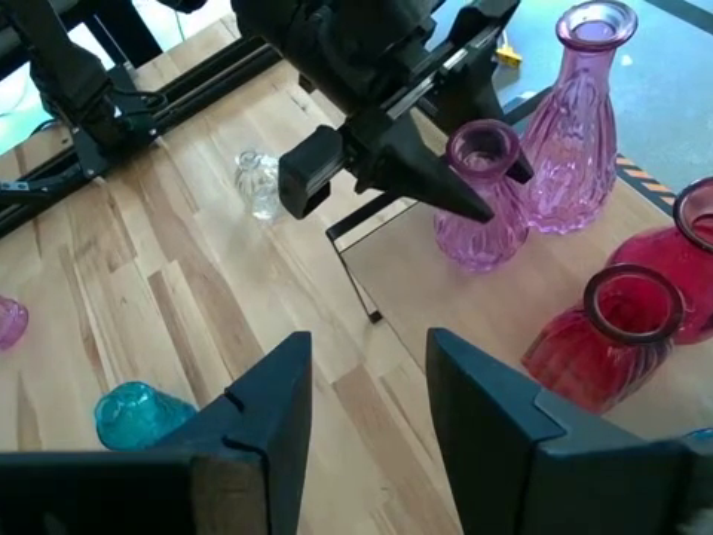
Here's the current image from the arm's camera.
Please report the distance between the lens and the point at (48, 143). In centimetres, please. 75.2
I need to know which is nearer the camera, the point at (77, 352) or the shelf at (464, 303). shelf at (464, 303)
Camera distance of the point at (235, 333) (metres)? 0.530
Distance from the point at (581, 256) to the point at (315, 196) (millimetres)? 194
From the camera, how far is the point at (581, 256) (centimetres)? 33.6
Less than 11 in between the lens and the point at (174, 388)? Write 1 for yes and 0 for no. 0
